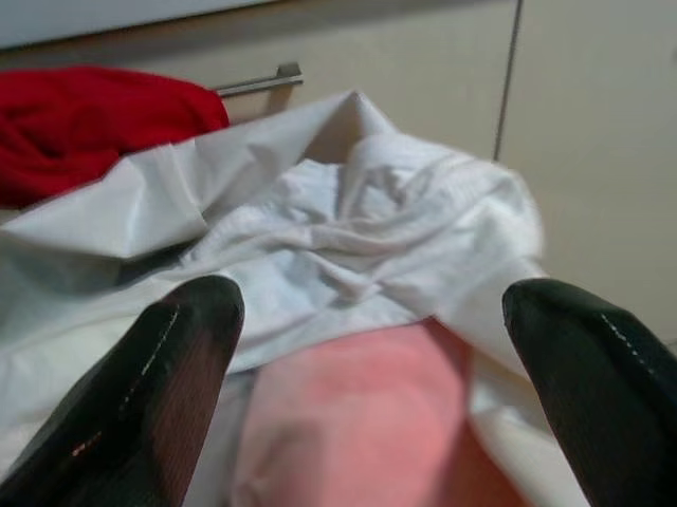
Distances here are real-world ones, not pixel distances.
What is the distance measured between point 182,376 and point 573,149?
0.506 meters

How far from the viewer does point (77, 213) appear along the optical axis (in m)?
0.210

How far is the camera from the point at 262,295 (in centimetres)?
21.6

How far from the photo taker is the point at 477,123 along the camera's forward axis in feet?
1.371

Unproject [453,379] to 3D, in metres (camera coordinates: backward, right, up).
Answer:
(-0.206, 0.054, -0.060)

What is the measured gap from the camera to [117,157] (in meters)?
0.255

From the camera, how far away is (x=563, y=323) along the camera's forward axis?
3.05 inches

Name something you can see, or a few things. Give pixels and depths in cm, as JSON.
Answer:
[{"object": "pink garment", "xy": [360, 424], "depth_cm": 19.6}]

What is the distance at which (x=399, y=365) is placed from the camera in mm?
214

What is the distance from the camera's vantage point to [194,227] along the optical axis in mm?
239

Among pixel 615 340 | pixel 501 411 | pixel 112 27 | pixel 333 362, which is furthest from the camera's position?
pixel 112 27

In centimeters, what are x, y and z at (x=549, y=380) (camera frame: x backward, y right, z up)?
(-8.3, 4.1, -2.5)

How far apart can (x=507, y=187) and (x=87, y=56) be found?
0.974 ft

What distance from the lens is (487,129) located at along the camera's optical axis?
42.5 centimetres

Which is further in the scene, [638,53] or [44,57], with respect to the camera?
[638,53]

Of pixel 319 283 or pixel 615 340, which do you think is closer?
pixel 615 340

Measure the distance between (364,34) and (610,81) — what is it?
267 mm

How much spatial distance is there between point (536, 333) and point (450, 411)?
0.396 ft
